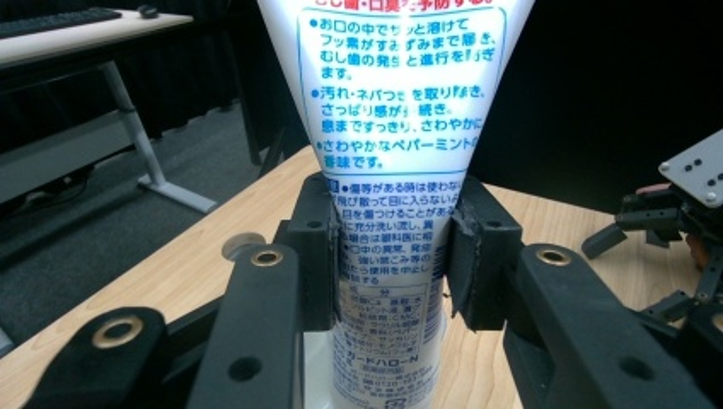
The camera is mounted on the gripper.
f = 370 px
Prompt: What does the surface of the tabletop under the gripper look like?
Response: It has a light brown wood-grain pattern.

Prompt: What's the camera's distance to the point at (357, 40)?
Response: 3.0 inches

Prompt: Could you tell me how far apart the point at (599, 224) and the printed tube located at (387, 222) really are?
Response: 17.1 inches

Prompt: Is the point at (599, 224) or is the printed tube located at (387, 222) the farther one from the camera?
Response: the point at (599, 224)

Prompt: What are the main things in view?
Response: Gripper jaws, printed tube, tables, keyboard, another mechanical device

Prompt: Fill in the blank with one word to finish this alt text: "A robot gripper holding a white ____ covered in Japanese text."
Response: Tube

